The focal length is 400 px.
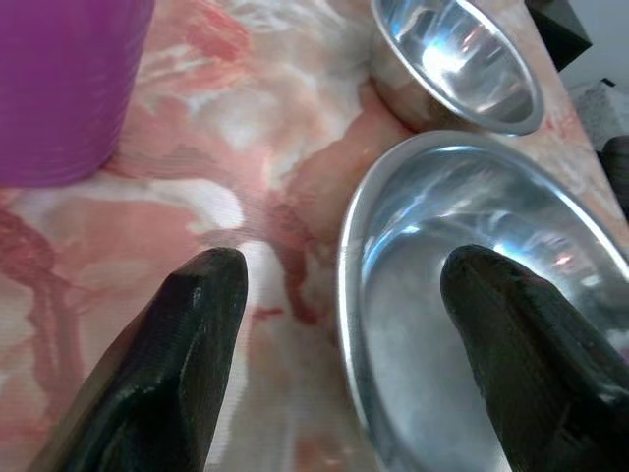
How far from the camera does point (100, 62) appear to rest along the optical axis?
9.3cm

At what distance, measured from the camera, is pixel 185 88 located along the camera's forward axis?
0.18 metres

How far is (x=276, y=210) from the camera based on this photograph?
0.558 feet

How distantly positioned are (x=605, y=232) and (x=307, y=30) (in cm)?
20.0

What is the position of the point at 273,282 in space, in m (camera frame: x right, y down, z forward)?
(-0.017, 0.017, 0.154)

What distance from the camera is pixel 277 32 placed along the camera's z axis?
22.8cm

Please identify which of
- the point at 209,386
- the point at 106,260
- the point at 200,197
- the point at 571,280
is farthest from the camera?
the point at 571,280

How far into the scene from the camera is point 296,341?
14.7 centimetres

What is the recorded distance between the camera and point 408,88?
20.1 centimetres

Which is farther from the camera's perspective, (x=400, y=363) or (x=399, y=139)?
(x=399, y=139)

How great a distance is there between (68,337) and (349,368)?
84mm

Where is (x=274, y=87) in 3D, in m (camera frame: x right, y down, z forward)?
(-0.022, -0.079, 0.206)

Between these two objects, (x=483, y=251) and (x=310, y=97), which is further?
(x=310, y=97)

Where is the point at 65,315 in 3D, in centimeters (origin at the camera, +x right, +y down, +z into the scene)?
(-7.6, 2.3, 12.0)

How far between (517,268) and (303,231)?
103mm

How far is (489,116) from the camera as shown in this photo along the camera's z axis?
0.818ft

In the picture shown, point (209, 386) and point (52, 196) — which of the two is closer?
point (209, 386)

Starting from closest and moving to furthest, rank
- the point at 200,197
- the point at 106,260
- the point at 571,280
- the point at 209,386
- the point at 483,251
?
the point at 209,386
the point at 483,251
the point at 106,260
the point at 200,197
the point at 571,280

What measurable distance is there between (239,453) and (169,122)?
129mm

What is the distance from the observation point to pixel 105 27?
0.279 feet

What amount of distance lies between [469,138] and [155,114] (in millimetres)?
138

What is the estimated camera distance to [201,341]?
6.5cm

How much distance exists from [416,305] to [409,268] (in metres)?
0.02
